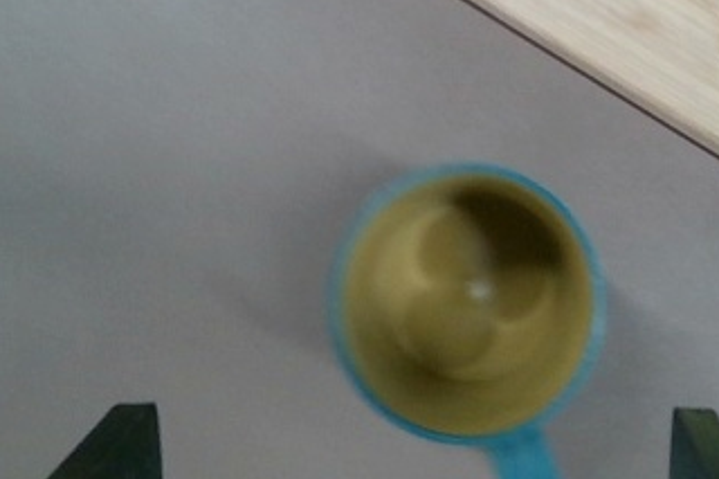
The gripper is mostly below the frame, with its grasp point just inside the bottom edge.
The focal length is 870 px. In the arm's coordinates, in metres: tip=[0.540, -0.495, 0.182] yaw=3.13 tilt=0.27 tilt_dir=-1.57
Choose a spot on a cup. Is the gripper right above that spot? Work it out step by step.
Cup: pixel (468, 304)
Where the gripper would land: (449, 369)
Gap right in the picture ≈ 0.009 m
Gap up in the picture ≈ 0.025 m
Picture right, in the arm's axes = (cos(yaw), sin(yaw)) = (cos(3.13), sin(3.13)) = (-1.000, 0.012)
Picture up, in the arm's axes = (-sin(yaw), cos(yaw)) = (-0.012, -1.000)
Move = gap right × picture right + gap up × picture up = 0.009 × (-1.000, 0.012) + 0.025 × (-0.012, -1.000) = (-0.009, -0.025) m
New position = tip + move = (0.540, -0.495) + (-0.009, -0.025) = (0.531, -0.520) m
Length of the move = √((-0.009)² + (-0.025)²) = 0.027 m
Lined up (within 0.02 m)? 0.027 ≥ 0.02, so no
